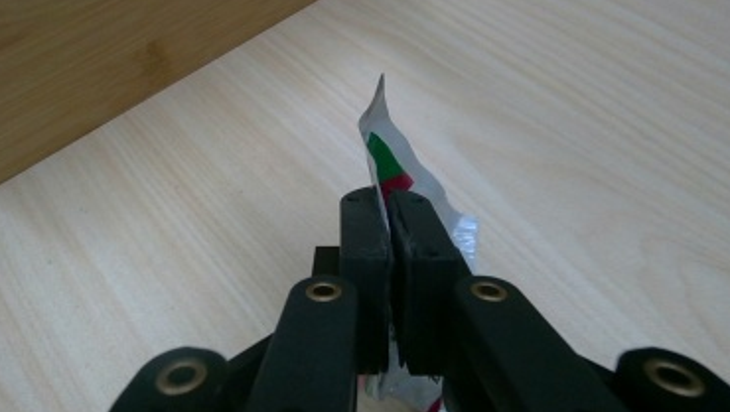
The distance from the camera to pixel <318, 241> comes out to 153 mm.
The distance separating pixel <551, 60> and pixel <610, 12> is roughly 50 mm.
Depth comparison of pixel <413, 75> and pixel <340, 304>: the farther is pixel <413, 75>.
Seen from the camera, pixel <610, 12> lies at a depth of 217 mm.
The camera sees pixel <18, 332> at a depth of 134 mm.
Along the camera's viewing axis, pixel <551, 60> is 200 mm out.
